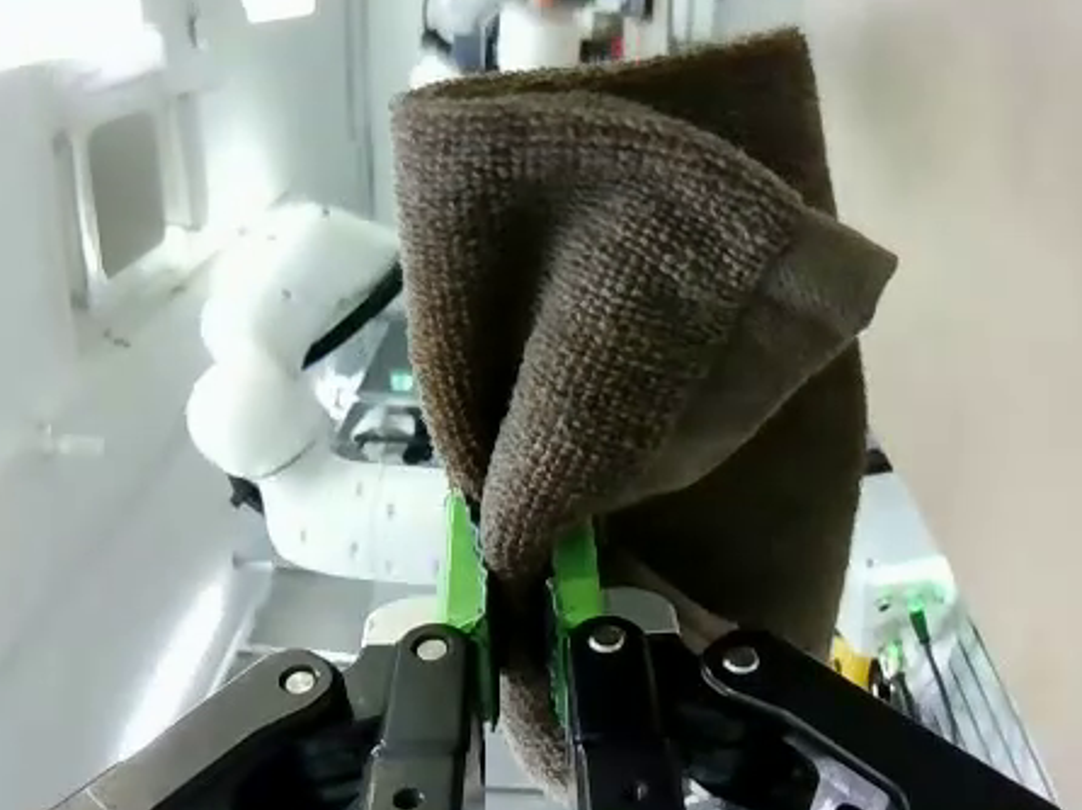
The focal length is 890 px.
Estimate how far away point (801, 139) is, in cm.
12.9
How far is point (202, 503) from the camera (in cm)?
345.4
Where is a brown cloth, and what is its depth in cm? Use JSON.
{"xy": [639, 289], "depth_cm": 11.5}
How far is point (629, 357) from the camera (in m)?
0.116
